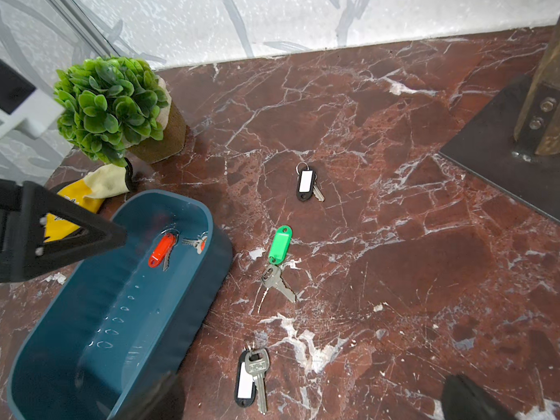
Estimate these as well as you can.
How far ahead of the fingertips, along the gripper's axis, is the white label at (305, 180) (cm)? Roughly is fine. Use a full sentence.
The remaining forward travel before the fingers are even with the white label at (305, 180) is 29 centimeters.
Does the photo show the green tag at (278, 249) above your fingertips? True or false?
True.
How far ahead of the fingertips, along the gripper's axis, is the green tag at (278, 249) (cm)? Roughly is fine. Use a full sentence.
The remaining forward travel before the fingers are even with the green tag at (278, 249) is 22 centimeters.
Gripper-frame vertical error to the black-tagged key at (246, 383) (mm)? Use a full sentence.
The TCP, moving up or down in the gripper frame to center on the black-tagged key at (246, 383), needs to go 162 millimeters down.
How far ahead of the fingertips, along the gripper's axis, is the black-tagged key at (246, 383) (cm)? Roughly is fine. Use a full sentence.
The remaining forward travel before the fingers are even with the black-tagged key at (246, 383) is 12 centimeters.
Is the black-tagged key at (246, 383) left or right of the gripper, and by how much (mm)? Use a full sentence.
The lateral offset of the black-tagged key at (246, 383) from the gripper fingertips is 67 millimeters left.
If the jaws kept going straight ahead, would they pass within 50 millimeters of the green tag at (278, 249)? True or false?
False.
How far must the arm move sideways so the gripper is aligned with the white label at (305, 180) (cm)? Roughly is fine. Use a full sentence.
The lateral offset of the white label at (305, 180) from the gripper fingertips is 1 centimeter left.
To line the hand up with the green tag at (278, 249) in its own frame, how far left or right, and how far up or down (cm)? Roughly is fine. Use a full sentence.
Aligning the claw with the green tag at (278, 249) in the tool frame takes 4 centimeters left and 8 centimeters down.
